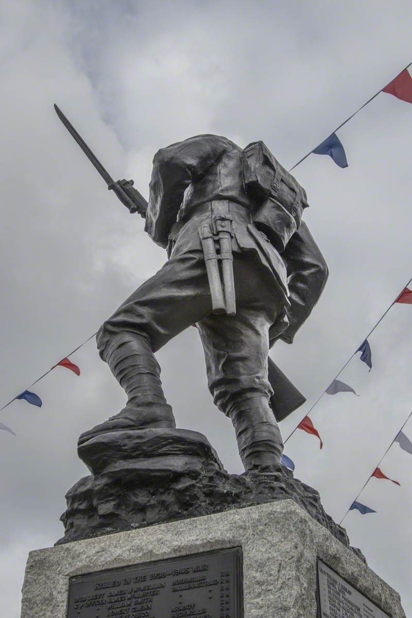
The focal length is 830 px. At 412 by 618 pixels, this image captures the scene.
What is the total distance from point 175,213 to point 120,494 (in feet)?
6.12

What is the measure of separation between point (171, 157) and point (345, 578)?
2.49 meters

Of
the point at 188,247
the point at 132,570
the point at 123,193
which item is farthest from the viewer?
the point at 123,193

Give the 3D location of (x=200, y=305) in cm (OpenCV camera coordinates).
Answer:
(-3, -2, 452)

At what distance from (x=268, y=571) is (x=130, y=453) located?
0.87 metres

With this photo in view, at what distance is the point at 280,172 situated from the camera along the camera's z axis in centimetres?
512

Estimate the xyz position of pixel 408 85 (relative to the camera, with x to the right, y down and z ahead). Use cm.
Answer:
(159, -175, 651)

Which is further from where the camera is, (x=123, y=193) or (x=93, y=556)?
(x=123, y=193)

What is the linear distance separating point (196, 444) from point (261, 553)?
678mm

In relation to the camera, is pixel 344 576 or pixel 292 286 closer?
pixel 344 576

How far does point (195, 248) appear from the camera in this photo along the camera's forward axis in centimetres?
455

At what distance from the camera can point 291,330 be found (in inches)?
210

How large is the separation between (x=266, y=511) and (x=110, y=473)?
762 mm

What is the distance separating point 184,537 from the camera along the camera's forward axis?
3.62 meters

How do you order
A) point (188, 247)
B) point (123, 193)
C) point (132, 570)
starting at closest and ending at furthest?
point (132, 570) < point (188, 247) < point (123, 193)

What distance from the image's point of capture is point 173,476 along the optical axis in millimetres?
3791

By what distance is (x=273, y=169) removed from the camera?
16.6 ft

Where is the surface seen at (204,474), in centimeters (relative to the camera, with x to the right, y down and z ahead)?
(-1, 77, 384)

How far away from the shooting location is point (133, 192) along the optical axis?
5.97 metres

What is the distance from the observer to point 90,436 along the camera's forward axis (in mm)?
4012

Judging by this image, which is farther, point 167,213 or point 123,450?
point 167,213

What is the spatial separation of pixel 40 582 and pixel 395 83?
182 inches

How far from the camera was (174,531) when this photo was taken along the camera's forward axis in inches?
144
